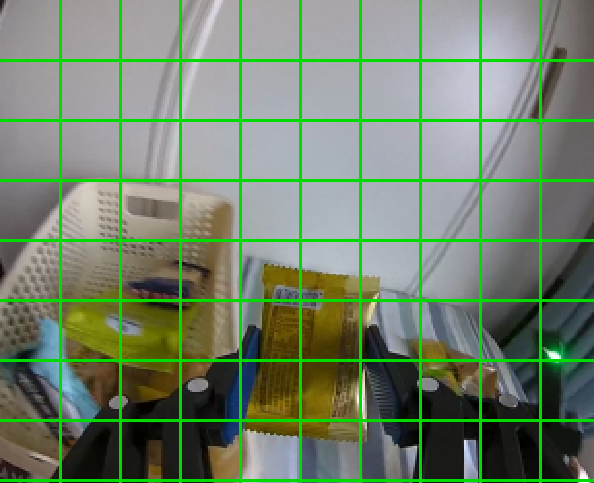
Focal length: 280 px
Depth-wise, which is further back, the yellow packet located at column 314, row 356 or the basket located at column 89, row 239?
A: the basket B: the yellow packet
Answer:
A
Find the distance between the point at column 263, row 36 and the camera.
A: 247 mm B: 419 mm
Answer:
A
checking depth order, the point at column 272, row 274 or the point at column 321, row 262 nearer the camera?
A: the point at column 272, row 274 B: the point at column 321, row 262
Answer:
A
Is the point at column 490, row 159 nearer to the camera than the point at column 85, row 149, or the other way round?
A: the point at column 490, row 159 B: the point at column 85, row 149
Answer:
B
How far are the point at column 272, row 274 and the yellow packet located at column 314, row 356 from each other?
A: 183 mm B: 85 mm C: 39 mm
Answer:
C
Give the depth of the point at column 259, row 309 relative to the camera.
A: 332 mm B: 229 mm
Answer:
A
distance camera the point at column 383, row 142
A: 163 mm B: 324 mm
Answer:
B
